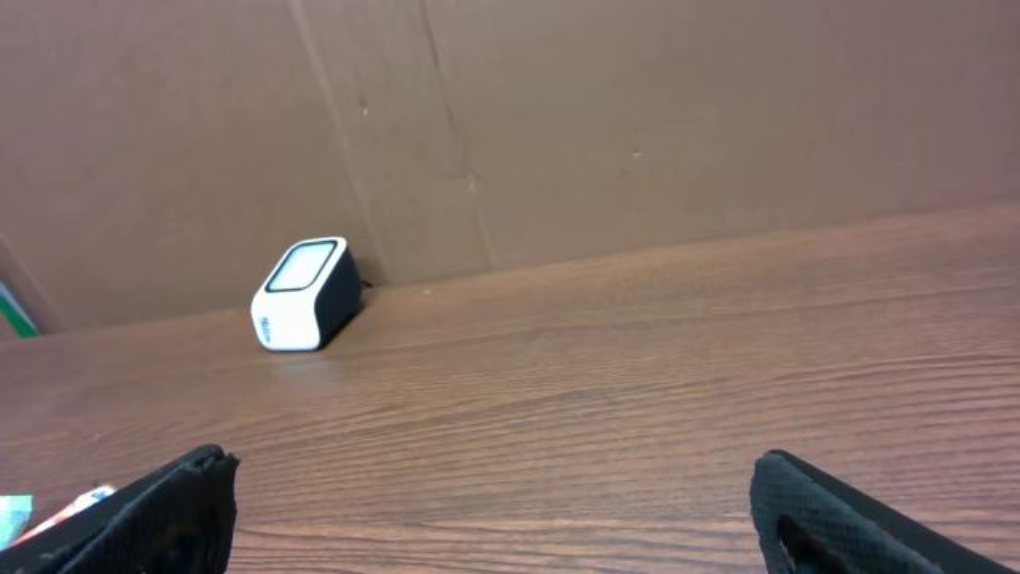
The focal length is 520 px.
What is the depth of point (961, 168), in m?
0.51
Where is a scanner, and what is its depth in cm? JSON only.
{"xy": [306, 295], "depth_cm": 55.5}
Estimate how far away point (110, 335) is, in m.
0.77
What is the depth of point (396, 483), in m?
0.36
